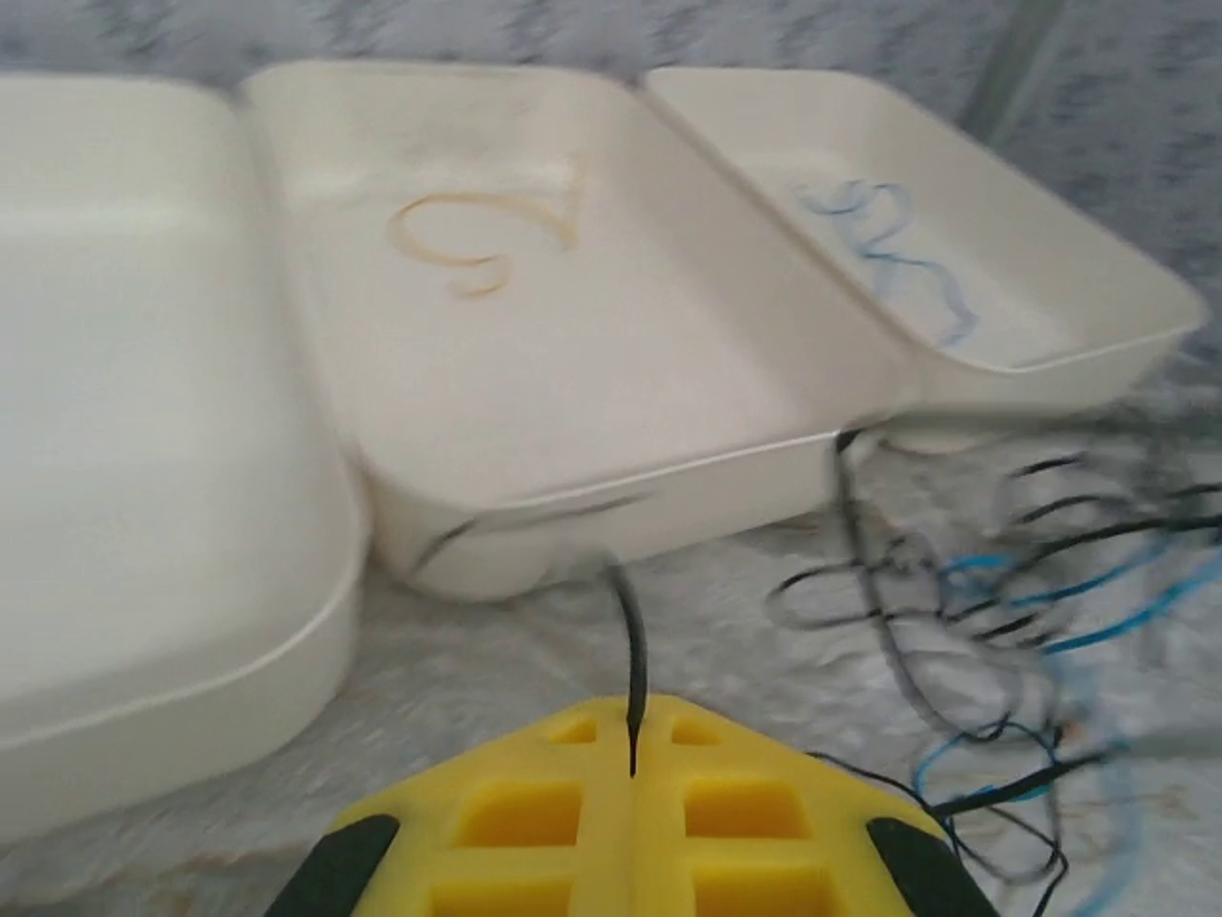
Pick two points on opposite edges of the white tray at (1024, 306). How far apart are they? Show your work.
Physical span ≈ 39.0 cm
Edge pixels: (649, 75), (1123, 389)
Span in pixels = sqrt((1123 - 649)^2 + (389 - 75)^2) = 569 px
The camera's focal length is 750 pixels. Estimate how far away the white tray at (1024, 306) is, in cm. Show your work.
Depth = focal length * physical span / span in pixels = 750 * 39.0 / 569 = 51.4 cm
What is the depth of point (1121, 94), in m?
0.650
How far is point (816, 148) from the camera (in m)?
0.663
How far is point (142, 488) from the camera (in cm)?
30.6
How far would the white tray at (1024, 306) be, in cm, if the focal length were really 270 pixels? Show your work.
Depth = focal length * physical span / span in pixels = 270 * 39.0 / 569 = 18.5 cm
